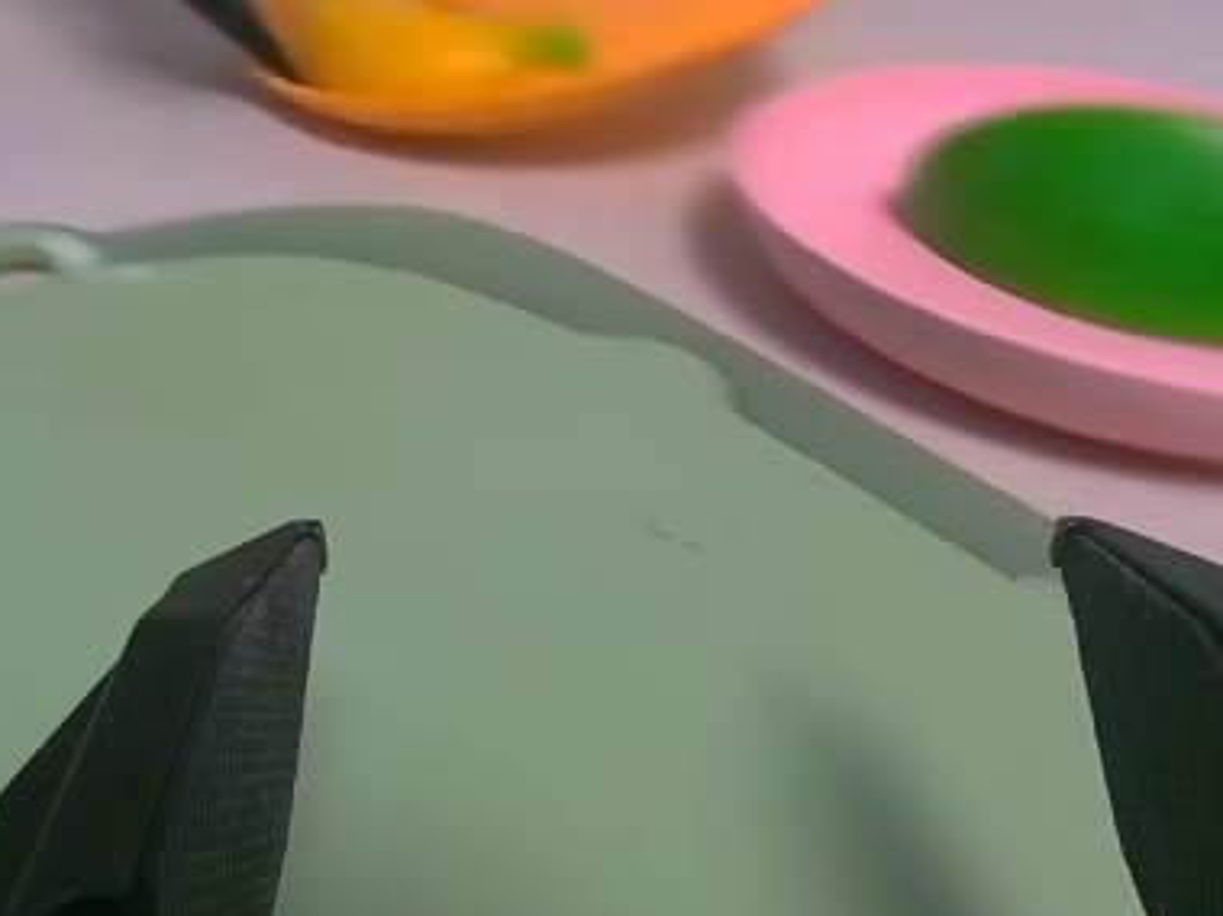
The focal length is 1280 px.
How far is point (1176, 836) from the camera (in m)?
0.100
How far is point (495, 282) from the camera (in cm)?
28.6
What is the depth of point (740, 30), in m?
0.352
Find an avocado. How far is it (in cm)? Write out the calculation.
Pixel: (1166, 224)
Edge pixels: (1151, 334), (1188, 115)
Size in pixels = √((1188 − 1151)² + (334 − 115)²) = 222 px
Physical size ≈ 5.0 cm
Distance = focal length × physical size / size in pixels = 1280 × 5.0 / 222 = 28.8 cm
